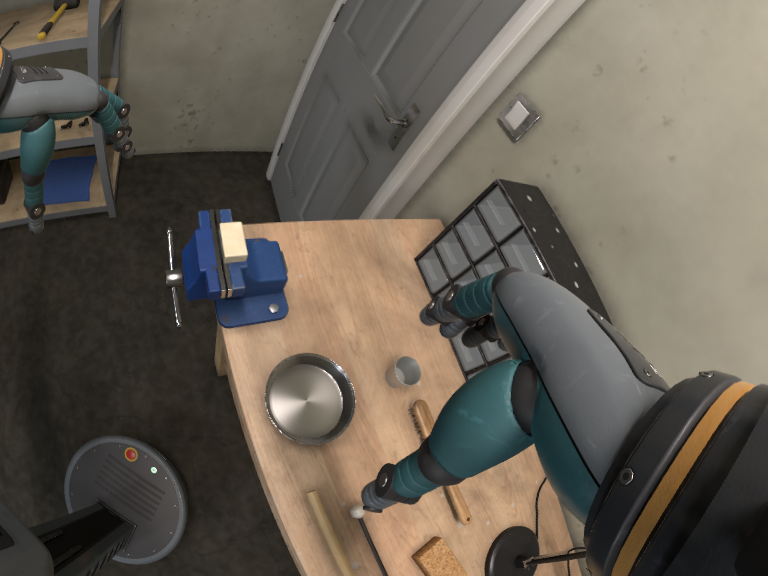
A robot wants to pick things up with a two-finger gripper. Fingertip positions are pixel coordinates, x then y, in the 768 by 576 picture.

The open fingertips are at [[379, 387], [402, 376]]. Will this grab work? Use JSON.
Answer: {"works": true}

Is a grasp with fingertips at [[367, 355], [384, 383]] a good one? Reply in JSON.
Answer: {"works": false, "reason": "finger_hits_object"}

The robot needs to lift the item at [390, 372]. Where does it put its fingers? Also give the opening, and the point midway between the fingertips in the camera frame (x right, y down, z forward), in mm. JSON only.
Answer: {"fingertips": [[381, 365], [399, 392]], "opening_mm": 61, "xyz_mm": [12, 168, 618]}

